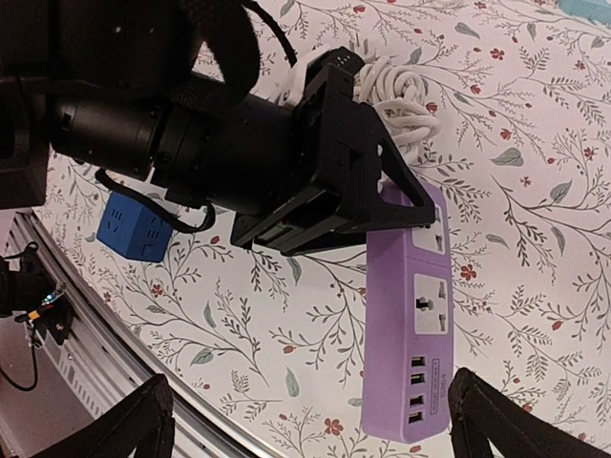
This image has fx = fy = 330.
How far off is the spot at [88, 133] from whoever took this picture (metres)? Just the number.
0.105
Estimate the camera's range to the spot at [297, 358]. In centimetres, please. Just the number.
28.4
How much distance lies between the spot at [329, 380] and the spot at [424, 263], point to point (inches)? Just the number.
6.2
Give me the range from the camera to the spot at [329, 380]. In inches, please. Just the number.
10.7
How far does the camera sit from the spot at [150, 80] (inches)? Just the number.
3.4
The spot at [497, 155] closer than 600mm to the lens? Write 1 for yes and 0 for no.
1
